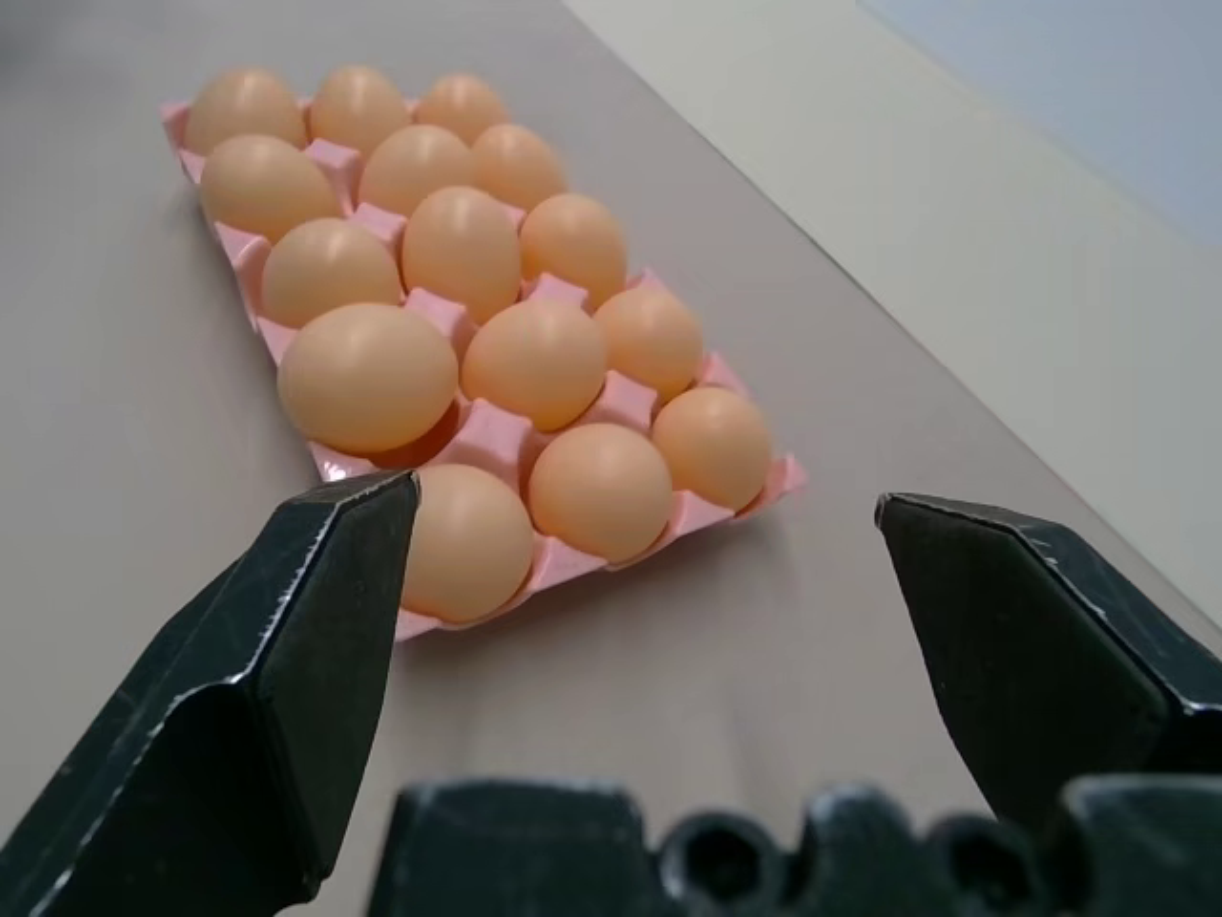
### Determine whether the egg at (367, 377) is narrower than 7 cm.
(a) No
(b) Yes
b

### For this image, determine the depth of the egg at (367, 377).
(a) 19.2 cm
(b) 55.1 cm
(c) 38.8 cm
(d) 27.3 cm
a

